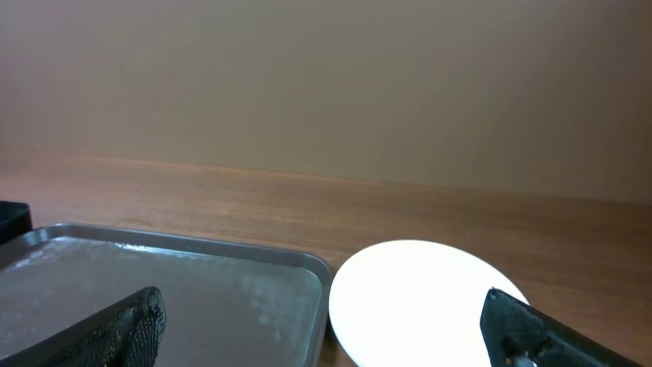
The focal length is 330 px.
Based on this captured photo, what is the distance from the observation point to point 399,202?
0.55 meters

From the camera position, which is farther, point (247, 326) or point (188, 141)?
point (188, 141)

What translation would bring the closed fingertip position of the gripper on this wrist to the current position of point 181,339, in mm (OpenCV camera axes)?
(-128, 108, 203)

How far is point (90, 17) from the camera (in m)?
0.59

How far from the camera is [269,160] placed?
2.135 ft

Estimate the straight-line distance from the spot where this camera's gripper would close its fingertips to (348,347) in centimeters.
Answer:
21.0

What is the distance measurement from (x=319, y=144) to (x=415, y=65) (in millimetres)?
212

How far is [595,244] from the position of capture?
453 millimetres

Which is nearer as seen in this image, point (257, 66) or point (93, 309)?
point (93, 309)

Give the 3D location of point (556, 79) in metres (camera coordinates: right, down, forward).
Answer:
(0.353, -0.156, 0.495)

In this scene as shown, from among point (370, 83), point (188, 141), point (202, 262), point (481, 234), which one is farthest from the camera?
point (188, 141)

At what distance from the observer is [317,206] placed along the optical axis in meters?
0.53

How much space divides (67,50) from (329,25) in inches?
20.19

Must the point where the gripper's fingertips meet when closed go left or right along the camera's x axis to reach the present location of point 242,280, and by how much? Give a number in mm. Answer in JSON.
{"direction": "left", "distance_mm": 90}

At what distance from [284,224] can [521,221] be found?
359 mm

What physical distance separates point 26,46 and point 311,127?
58.4cm

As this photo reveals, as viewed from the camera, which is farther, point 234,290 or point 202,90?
point 202,90

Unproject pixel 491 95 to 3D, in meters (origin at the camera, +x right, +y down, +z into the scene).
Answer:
(0.268, -0.138, 0.523)

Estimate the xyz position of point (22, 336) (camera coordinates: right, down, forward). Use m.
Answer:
(-0.272, 0.140, 0.298)

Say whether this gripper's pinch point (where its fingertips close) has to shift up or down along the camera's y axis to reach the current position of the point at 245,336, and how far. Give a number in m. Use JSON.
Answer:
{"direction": "down", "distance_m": 0.107}

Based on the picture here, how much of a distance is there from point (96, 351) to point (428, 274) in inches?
14.04

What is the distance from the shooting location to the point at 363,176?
2.057ft

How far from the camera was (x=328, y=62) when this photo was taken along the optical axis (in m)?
0.55

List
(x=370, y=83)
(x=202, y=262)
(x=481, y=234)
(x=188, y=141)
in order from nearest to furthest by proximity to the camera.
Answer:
(x=202, y=262)
(x=481, y=234)
(x=370, y=83)
(x=188, y=141)

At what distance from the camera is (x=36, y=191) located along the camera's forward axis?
56.7 centimetres

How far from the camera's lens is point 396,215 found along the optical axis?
51.1 cm

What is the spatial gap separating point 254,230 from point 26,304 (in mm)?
249
